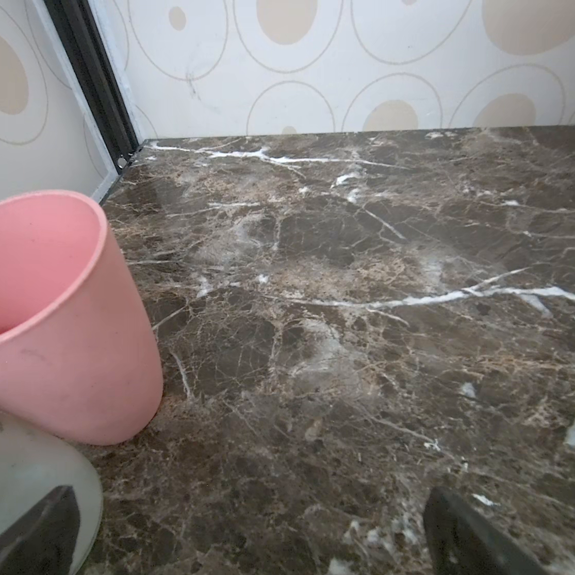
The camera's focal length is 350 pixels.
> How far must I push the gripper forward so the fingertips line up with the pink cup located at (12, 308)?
That'd be 8.3cm.
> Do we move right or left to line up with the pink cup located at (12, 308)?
Pretty sure it's left.
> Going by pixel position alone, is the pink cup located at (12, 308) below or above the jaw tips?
In the picture, the pink cup located at (12, 308) is above the jaw tips.
